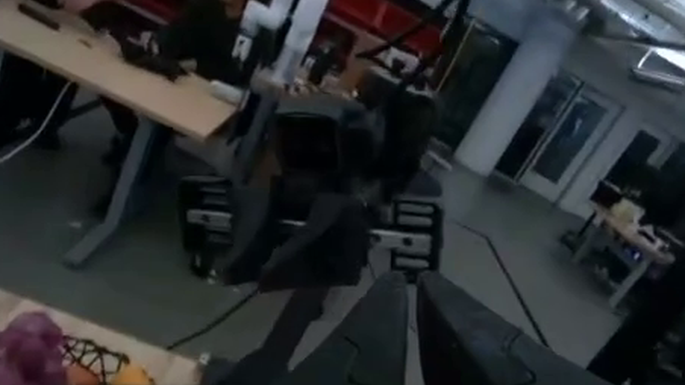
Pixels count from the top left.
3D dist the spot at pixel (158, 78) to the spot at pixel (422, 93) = 1.99 metres.
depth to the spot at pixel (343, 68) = 2.59 metres.
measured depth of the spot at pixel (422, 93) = 0.37 metres.
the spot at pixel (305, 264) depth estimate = 0.27 metres.
